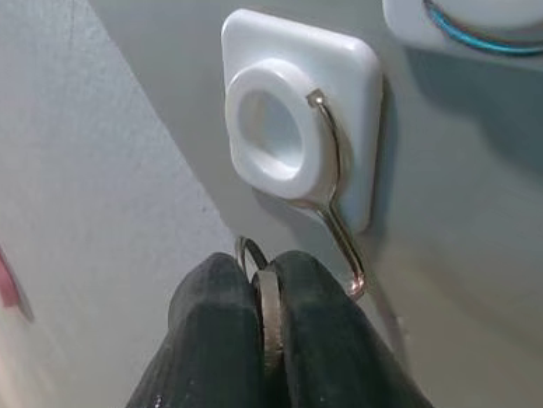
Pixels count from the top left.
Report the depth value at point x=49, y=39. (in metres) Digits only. 0.213
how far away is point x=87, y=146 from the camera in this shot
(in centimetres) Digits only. 22.6
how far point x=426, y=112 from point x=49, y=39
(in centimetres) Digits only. 16.8
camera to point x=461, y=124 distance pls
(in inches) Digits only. 3.5
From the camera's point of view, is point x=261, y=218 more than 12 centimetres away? yes
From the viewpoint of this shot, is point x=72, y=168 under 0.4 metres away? yes
